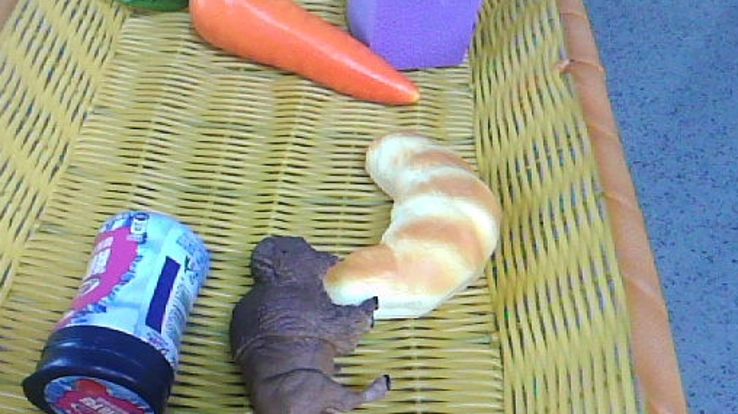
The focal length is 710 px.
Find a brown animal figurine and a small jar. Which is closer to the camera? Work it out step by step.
Brown animal figurine: at (289, 331), depth ≈ 28.2 cm
Small jar: at (103, 375), depth ≈ 24.2 cm
Comparison: 24.2 < 28.2
Closer to the camera: small jar
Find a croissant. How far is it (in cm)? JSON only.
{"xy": [439, 241], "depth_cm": 30.4}
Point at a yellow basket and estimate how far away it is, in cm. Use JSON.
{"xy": [74, 111], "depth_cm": 37.5}
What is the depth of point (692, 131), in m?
0.426
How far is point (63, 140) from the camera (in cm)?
36.3
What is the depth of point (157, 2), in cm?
42.1
